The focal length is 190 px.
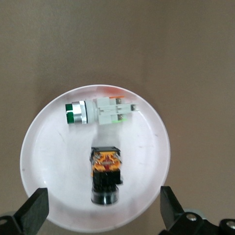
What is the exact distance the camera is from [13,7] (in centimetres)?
21.2

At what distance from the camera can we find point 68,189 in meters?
0.240

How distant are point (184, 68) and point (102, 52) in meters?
0.120

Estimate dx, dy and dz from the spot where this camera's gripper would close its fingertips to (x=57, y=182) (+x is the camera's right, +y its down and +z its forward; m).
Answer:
(-0.065, 0.018, 0.073)

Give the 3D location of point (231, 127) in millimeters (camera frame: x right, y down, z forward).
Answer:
(183, 16, 301)

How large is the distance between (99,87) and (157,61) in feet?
0.301

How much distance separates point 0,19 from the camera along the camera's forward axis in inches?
8.27

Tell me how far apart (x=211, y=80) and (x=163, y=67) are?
8.1cm

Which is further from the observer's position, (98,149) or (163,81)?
(163,81)

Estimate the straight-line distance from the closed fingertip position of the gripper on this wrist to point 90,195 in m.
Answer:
0.096

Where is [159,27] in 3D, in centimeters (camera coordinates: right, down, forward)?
(5.8, -12.3, 25.9)

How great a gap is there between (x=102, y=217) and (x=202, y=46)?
28.0 cm

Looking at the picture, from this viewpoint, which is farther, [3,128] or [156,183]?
[156,183]

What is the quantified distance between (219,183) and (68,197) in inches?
9.25

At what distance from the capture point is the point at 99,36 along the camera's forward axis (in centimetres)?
23.9

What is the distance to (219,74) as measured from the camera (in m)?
0.289

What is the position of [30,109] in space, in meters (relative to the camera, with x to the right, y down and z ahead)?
(-0.103, -0.009, 0.224)

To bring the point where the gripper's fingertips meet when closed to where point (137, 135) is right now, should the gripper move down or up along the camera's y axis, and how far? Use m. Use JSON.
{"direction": "up", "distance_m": 0.039}

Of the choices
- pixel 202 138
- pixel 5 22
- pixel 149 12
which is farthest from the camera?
pixel 202 138

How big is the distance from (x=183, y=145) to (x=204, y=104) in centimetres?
7.0

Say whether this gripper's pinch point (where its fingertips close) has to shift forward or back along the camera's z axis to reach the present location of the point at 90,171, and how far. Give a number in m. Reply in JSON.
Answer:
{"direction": "forward", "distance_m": 0.083}

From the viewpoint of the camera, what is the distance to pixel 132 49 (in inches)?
9.88

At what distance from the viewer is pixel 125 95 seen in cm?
24.1

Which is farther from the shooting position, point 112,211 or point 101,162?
point 112,211

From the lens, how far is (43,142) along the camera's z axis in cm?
22.8

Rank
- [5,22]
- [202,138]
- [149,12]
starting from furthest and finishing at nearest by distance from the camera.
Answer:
[202,138] → [149,12] → [5,22]

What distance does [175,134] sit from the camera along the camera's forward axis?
0.276m
